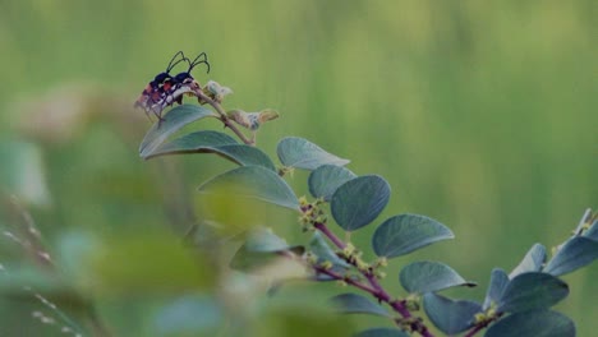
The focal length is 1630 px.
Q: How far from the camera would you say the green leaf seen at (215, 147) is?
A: ~34.8 centimetres
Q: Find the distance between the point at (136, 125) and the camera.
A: ~28.2 centimetres
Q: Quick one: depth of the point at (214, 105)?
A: ~36.8 centimetres
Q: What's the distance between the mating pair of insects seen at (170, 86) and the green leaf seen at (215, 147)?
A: ~2.1 centimetres
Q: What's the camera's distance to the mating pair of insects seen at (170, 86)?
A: ~36.1 centimetres
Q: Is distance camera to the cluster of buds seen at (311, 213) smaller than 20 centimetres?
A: no
